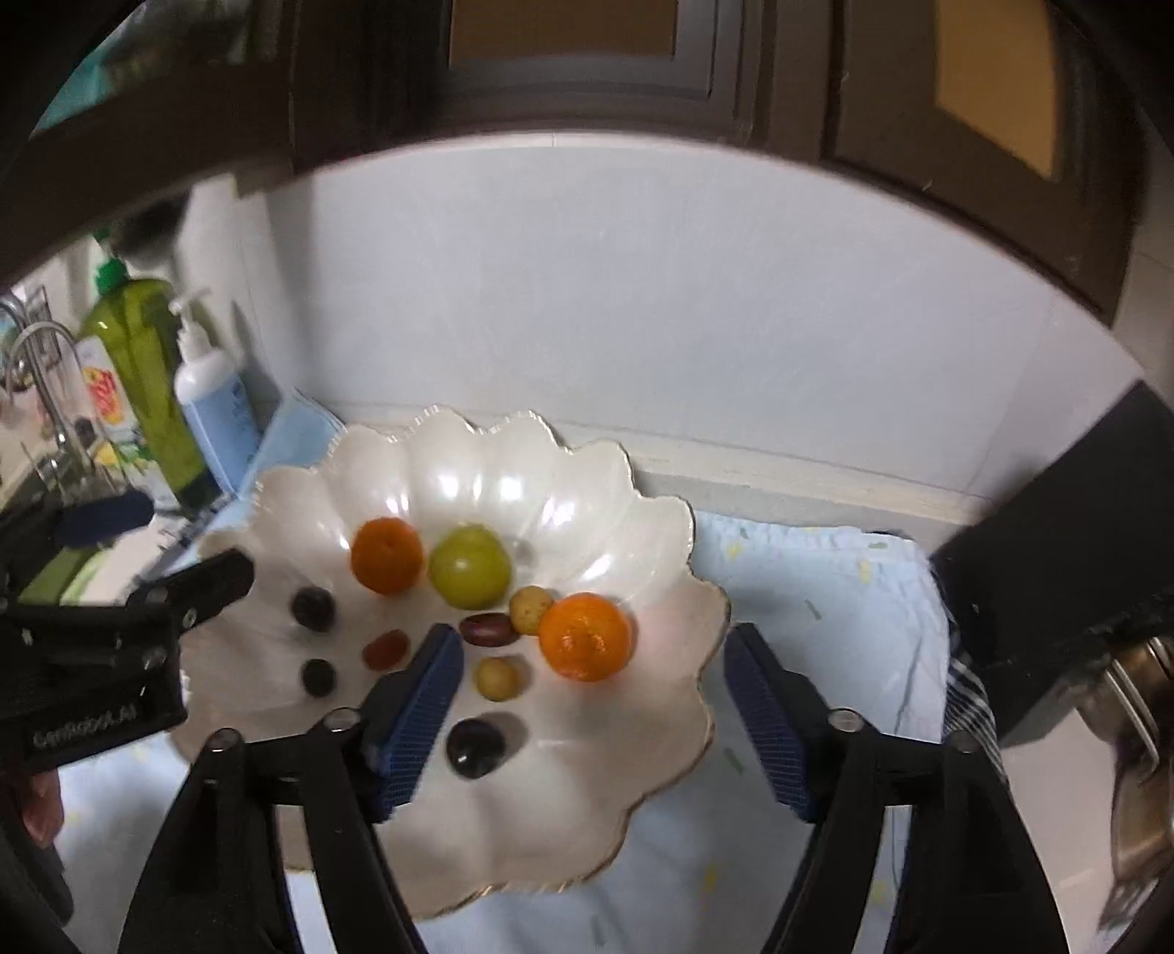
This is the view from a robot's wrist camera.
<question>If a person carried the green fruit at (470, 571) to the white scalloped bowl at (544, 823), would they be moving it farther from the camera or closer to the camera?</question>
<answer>Closer</answer>
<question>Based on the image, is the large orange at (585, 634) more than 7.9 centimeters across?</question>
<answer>No</answer>
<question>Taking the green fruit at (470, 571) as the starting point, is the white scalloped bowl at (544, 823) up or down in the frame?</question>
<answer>Down</answer>
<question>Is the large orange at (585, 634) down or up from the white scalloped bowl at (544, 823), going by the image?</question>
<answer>Up</answer>
